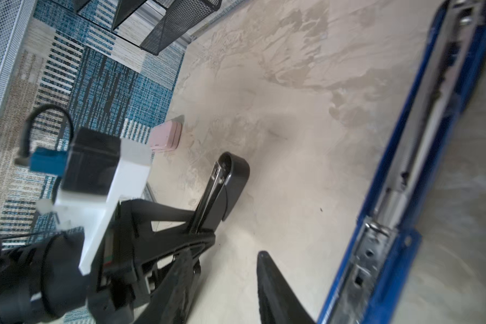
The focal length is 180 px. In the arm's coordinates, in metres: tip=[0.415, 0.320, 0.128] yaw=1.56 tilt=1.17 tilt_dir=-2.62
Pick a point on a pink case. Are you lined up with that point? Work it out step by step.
Pink case: pixel (165, 136)
Spot straight below the gripper: (318, 259)
Offset right in the image: about -0.307 m
Offset up in the image: about 0.253 m
Image right, in the arm's axes = (cos(yaw), sin(yaw)) = (cos(1.56), sin(1.56)) = (0.011, 1.000)
Image up, in the arm's axes = (-sin(yaw), cos(yaw)) = (-1.000, 0.011)
Move = offset right * image right + offset up * image up = -0.307 * (0.011, 1.000) + 0.253 * (-1.000, 0.011) = (-0.256, -0.304) m
New position = tip + move = (0.415, 0.320) + (-0.256, -0.304) = (0.159, 0.016) m
Length of the move = sqrt((-0.256)^2 + (-0.304)^2) = 0.397 m
Lined up (within 0.02 m)? 0.397 >= 0.02, so no
